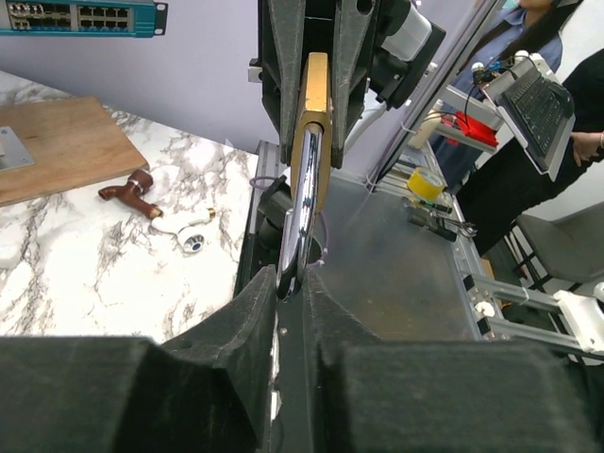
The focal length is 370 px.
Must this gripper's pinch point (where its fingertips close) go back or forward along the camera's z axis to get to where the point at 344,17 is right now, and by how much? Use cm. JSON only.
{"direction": "forward", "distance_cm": 3.3}

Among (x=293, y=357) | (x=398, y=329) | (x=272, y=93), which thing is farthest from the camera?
(x=398, y=329)

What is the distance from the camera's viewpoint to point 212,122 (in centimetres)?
85.1

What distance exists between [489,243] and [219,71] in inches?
55.76

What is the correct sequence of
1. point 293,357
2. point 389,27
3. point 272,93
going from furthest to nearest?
point 293,357 > point 389,27 > point 272,93

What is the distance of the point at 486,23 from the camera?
26.25 inches

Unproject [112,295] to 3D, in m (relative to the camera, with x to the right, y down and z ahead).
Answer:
(-0.277, 0.094, 0.531)

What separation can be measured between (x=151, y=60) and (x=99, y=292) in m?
0.486

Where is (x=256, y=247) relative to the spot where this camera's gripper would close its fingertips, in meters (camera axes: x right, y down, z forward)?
(-0.082, 0.012, 0.532)

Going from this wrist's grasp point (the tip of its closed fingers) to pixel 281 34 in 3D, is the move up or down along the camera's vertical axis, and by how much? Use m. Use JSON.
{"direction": "up", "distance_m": 0.117}

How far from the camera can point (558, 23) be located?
1312 mm

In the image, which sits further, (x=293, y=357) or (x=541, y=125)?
(x=541, y=125)

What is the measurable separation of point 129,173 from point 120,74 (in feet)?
0.794

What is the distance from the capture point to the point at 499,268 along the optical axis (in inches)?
95.48

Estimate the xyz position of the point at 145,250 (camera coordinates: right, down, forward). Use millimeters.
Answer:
(-258, 32, 599)

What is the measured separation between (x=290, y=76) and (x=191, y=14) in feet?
2.091

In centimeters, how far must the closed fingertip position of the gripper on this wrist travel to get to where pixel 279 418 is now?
43.3

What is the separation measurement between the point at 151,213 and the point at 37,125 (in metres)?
0.276

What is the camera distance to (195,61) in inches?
29.50

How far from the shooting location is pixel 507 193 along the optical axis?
1.535 meters

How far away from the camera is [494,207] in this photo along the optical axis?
1594 mm

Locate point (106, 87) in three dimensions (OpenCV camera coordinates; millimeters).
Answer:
(-424, -307, 783)

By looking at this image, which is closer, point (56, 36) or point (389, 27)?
point (389, 27)

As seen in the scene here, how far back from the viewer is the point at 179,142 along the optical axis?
31.47 inches

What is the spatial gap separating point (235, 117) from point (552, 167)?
63.9cm

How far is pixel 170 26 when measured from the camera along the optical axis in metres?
0.701

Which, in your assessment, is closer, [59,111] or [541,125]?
[541,125]
